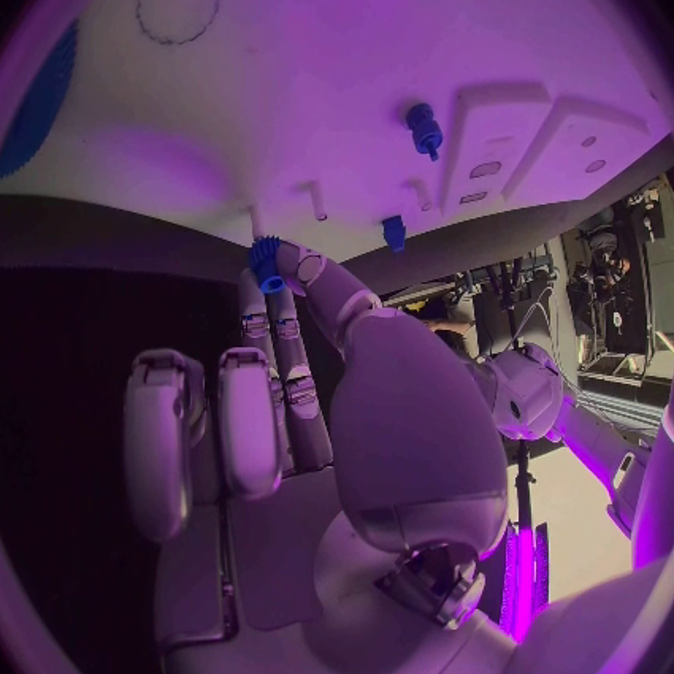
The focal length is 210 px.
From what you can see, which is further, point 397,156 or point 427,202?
point 427,202

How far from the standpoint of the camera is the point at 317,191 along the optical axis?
0.117 metres

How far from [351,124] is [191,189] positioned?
0.272 ft

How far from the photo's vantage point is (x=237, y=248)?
169 mm

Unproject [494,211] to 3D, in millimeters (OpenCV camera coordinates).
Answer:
(173, -112, 184)

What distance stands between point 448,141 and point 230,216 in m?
0.136

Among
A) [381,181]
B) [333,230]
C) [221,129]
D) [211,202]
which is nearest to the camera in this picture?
[221,129]

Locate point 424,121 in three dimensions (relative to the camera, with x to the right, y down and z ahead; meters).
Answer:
(0.040, -0.079, 0.074)

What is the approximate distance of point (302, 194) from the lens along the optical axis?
0.122 metres

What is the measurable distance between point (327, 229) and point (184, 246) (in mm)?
118

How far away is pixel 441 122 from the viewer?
0.265ft

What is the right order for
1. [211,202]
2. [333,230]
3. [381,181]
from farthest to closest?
[333,230] → [381,181] → [211,202]

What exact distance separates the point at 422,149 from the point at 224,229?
0.127 m

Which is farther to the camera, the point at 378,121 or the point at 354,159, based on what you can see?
the point at 354,159

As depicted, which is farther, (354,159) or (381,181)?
(381,181)

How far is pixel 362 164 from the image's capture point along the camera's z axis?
0.353 ft

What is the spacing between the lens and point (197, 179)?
0.264 ft

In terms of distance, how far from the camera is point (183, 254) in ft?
0.473

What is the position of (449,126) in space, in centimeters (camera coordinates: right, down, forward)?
(5.9, -8.9, 8.2)

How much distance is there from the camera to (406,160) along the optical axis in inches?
4.31

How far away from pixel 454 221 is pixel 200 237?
24.3 centimetres

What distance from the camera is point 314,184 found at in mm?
116

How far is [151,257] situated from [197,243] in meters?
0.040
